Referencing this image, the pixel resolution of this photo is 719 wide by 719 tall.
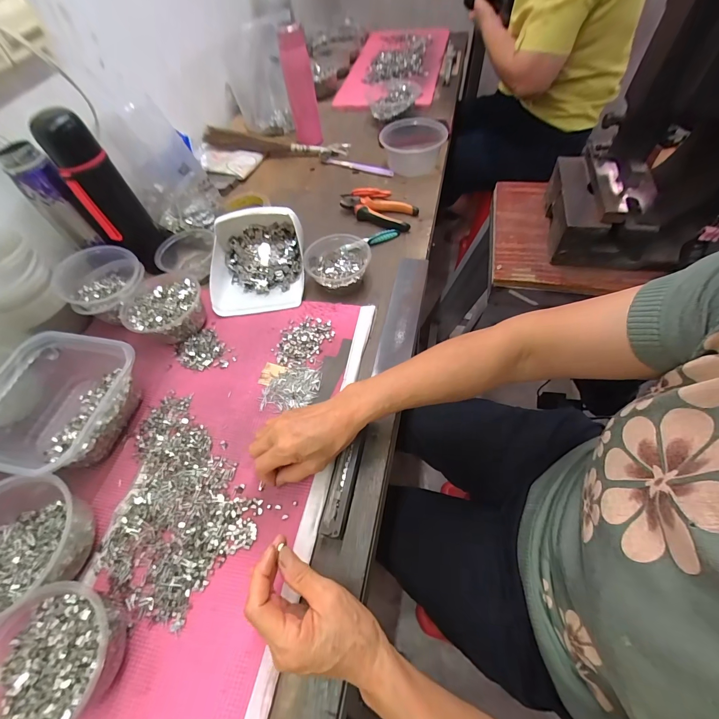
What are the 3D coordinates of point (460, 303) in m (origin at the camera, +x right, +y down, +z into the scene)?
(0.321, -0.178, 1.085)

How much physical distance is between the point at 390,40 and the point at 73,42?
3.302 feet

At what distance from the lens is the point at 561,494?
408 millimetres

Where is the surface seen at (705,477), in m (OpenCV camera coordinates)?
(0.214, 0.073, 0.211)

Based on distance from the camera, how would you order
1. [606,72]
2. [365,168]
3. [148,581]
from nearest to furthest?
[148,581] < [365,168] < [606,72]

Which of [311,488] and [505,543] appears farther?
[505,543]

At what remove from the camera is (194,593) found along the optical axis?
0.347 meters

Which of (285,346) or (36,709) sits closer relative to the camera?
(36,709)

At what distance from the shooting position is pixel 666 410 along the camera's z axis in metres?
0.256

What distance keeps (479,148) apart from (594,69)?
0.366 m

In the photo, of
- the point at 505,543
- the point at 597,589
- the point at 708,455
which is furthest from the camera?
the point at 505,543

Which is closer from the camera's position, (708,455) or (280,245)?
(708,455)

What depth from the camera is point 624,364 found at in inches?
12.44

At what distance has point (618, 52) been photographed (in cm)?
84.5

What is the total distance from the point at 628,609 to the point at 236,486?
0.372m

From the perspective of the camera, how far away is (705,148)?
0.441 m

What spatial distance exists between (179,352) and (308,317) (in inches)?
7.93

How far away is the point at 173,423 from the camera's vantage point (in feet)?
1.483

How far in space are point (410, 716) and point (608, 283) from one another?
0.632 metres

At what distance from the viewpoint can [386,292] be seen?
1.819ft

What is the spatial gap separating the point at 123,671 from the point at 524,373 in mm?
496

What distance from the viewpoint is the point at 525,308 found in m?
0.645

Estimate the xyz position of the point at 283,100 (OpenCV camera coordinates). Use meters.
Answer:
(-0.187, -0.638, 0.842)
